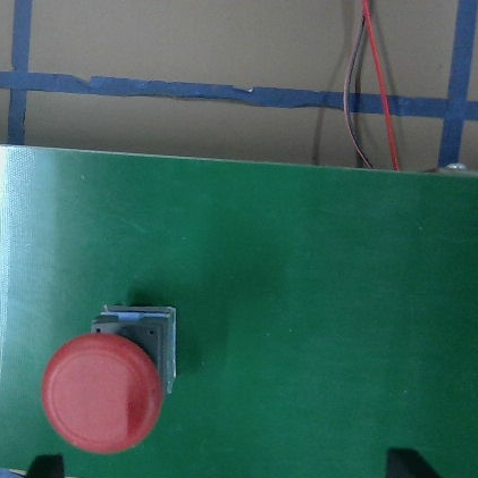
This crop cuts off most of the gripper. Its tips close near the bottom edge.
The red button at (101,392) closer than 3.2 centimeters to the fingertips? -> No.
